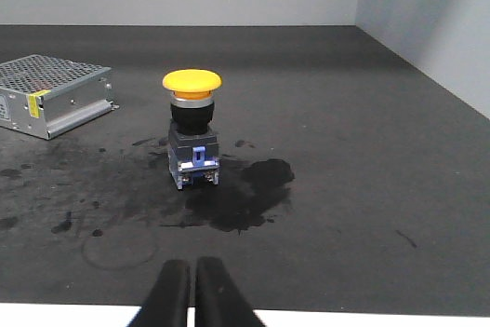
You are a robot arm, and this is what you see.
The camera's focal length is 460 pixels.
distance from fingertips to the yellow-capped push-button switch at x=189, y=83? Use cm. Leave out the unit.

20.1

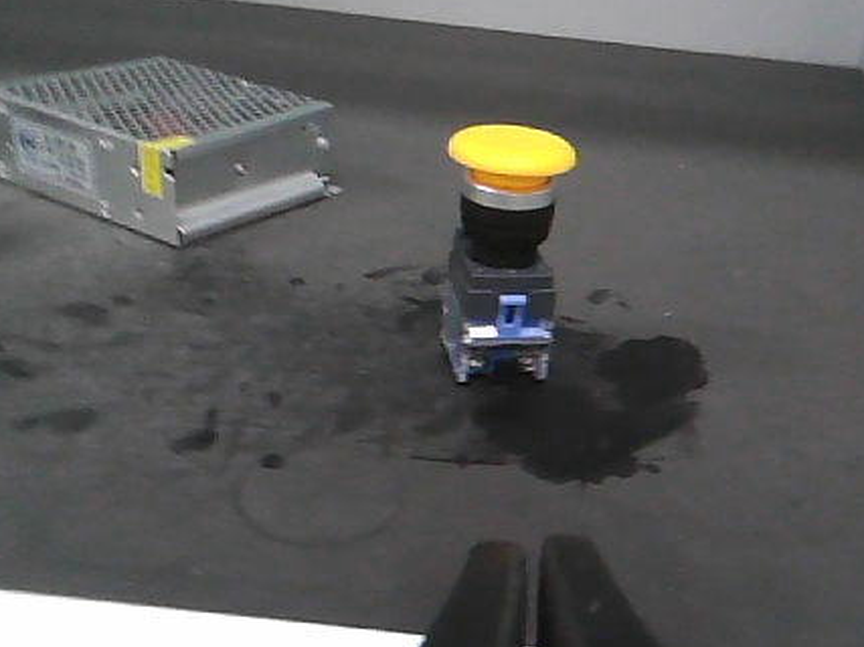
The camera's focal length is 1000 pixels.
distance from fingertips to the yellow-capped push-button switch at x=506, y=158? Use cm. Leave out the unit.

19.8

